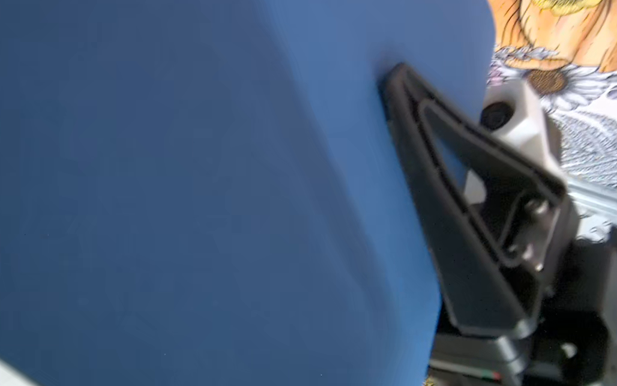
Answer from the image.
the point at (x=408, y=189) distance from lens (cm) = 12.6
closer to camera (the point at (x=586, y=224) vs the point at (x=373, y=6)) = point at (x=373, y=6)
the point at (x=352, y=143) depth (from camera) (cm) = 10.8
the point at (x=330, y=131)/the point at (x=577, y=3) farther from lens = point at (x=577, y=3)
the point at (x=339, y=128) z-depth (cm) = 10.4
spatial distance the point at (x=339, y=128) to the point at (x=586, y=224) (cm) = 79.7
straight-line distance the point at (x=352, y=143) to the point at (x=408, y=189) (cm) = 2.8
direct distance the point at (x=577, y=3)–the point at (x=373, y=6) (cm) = 43.3
